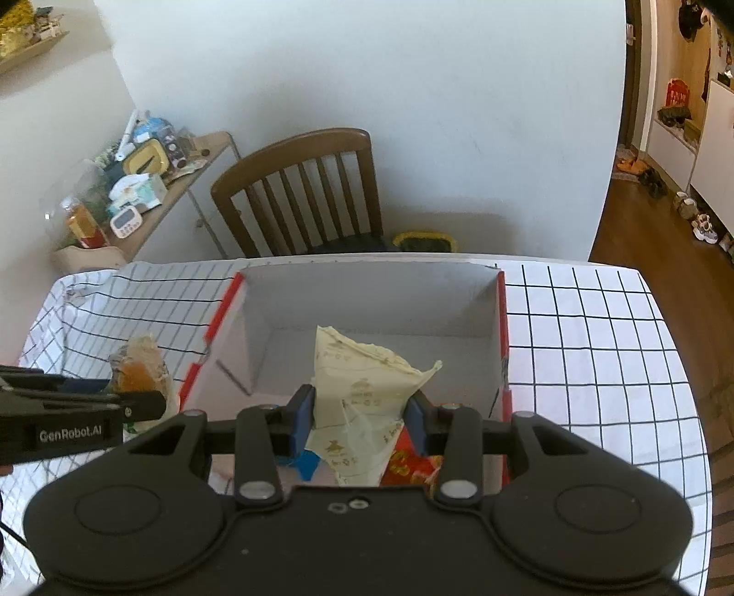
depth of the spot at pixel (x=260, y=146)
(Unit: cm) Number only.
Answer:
102.5
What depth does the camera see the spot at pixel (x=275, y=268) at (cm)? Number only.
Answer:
35.6
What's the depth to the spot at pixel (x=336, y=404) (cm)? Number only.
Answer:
12.8
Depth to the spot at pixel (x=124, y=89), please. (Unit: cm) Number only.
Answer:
79.9
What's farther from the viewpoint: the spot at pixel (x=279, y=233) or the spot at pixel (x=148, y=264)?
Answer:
spot at pixel (x=279, y=233)
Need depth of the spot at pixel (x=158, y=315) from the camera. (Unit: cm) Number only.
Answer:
51.4
